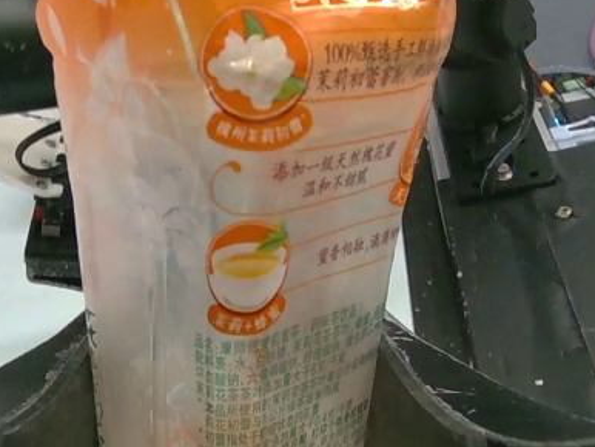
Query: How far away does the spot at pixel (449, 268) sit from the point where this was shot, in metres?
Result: around 0.420 m
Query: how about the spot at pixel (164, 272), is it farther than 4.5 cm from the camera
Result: yes
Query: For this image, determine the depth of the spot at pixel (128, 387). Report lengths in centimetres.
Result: around 9.7 cm
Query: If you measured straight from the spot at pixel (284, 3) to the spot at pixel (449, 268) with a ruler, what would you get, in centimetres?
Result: around 37.0 cm
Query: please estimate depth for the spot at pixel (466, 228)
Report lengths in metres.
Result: around 0.437 m
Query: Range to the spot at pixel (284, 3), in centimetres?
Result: around 7.0 cm
